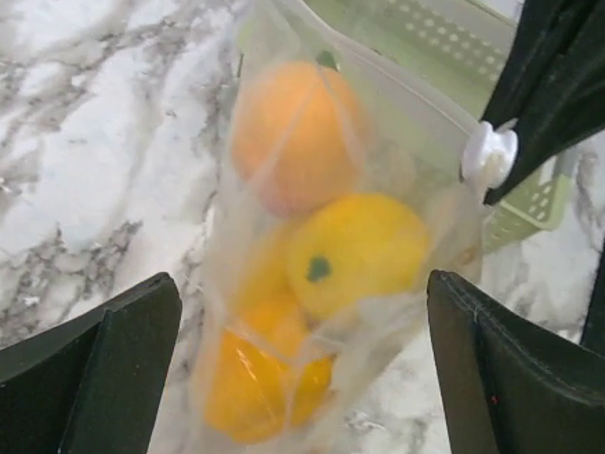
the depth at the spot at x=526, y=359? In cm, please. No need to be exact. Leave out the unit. 8
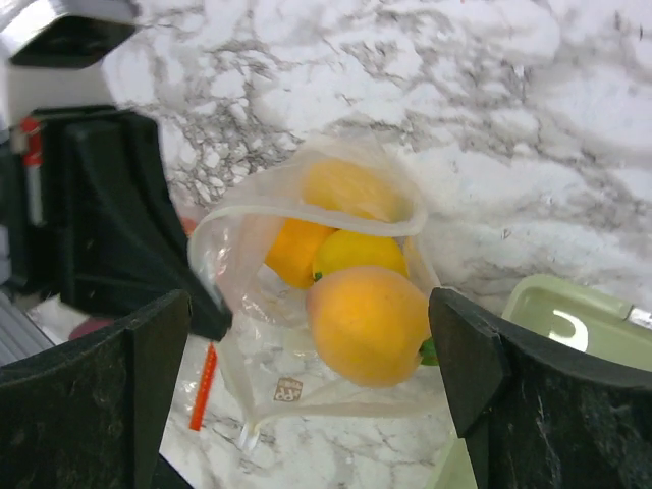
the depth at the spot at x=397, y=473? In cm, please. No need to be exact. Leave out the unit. 37
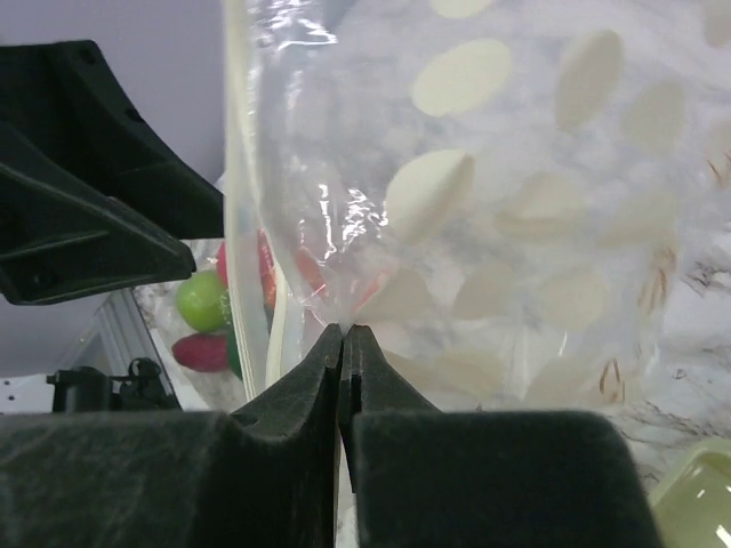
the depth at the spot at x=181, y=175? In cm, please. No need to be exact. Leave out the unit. 21
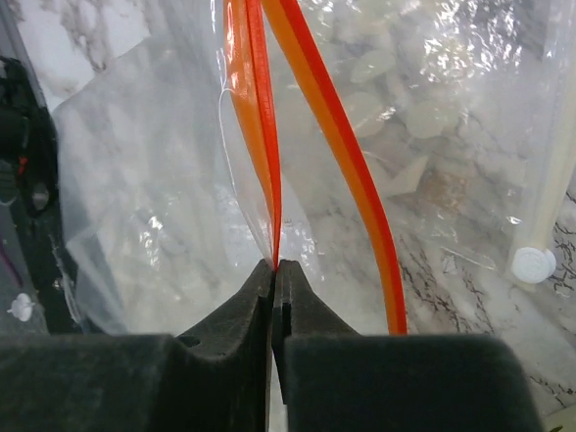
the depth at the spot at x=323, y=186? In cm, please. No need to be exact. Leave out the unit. 26
